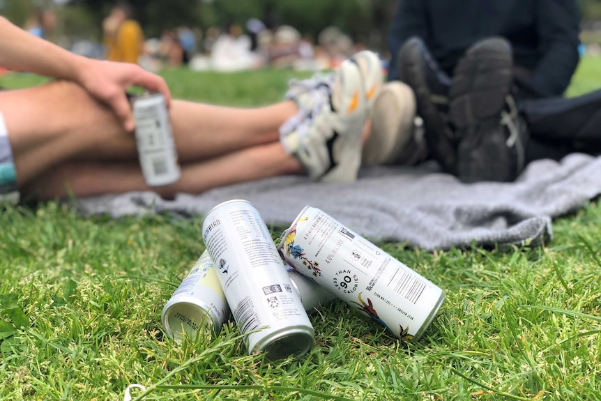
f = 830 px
what is distance of the white sneaker at [330, 127] to the camera
Roughly is fine. Answer in a sentence.
=> Along the camera's viewing axis, the white sneaker at [330, 127] is 1.7 m out.
Please identify which of the spot at [6, 252] and the spot at [530, 81] is nearest the camera. Answer in a sentence.
=> Comparing the spot at [6, 252] with the spot at [530, 81], the nearer to the camera is the spot at [6, 252].
Find the distance between the black sneaker at [487, 114] and the camera. Roughly is fine. Answer in a sentence.
=> Seen from the camera, the black sneaker at [487, 114] lies at a depth of 1.7 m.
